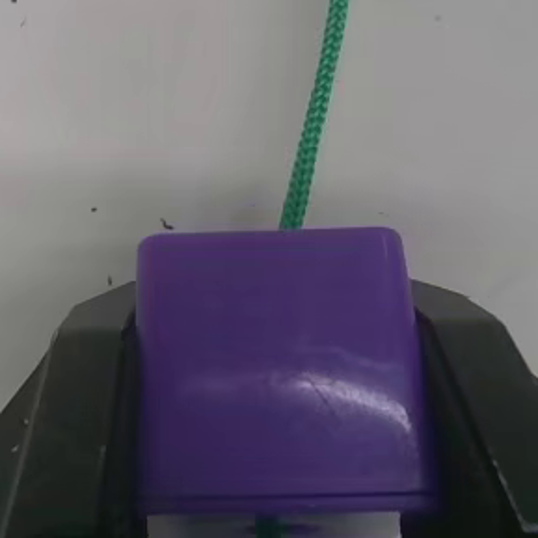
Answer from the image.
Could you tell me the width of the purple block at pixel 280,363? 1.1 inches.
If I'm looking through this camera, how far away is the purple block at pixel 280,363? 2.9 inches.
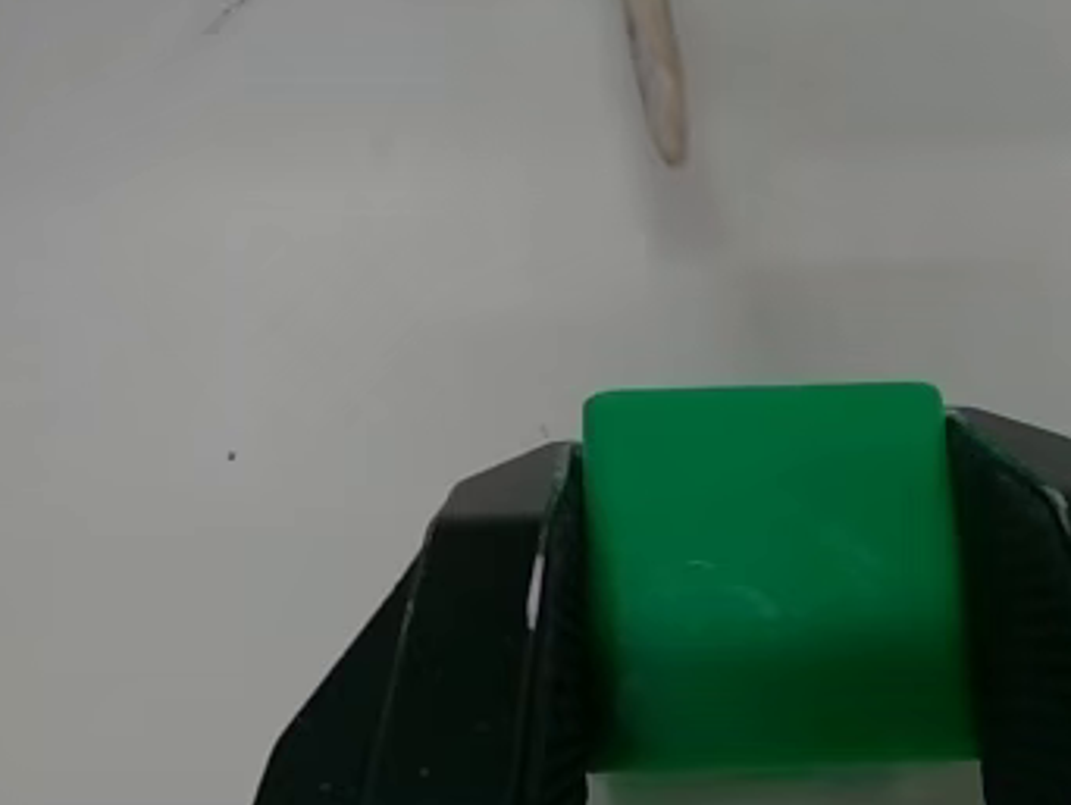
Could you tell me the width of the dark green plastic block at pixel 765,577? 1.0 inches.
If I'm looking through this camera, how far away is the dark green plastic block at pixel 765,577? 3.4 inches.
